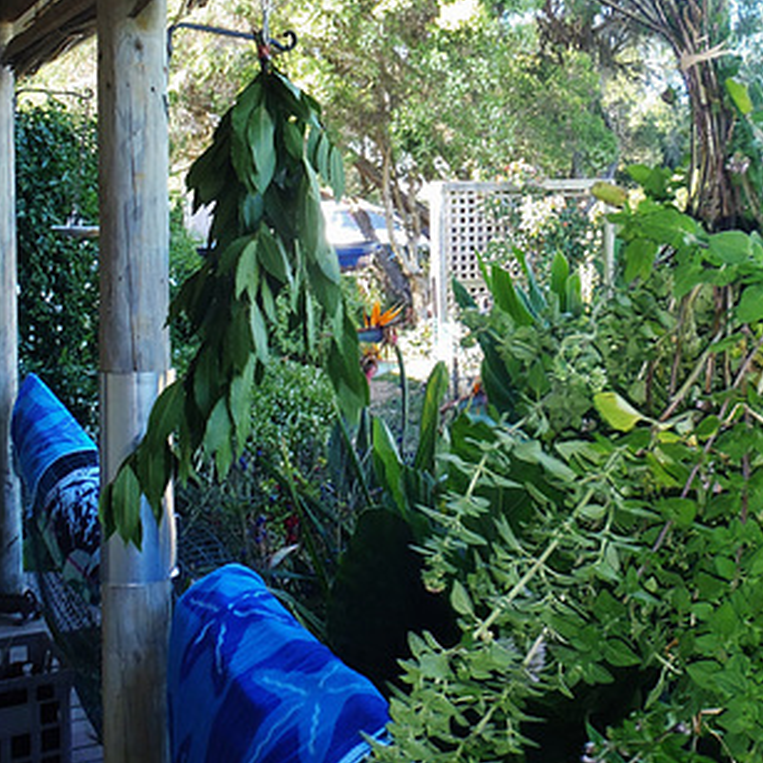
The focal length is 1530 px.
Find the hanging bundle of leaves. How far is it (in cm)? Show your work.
Position in the image: (247, 294)
Edges: (137, 543), (306, 95)
Size in pixels = √((306 − 137)² + (543 − 95)²) = 479 px
True size ≈ 65.4 cm
Depth = focal length × true size / size in pixels = 1530 × 65.4 / 479 = 208.9 cm
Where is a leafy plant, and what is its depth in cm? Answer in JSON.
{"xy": [692, 560], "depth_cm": 132.7}
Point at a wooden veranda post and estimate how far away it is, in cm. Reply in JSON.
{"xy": [127, 356], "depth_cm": 248.2}
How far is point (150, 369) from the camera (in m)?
2.50
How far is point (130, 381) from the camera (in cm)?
247.5
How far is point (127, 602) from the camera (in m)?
2.44
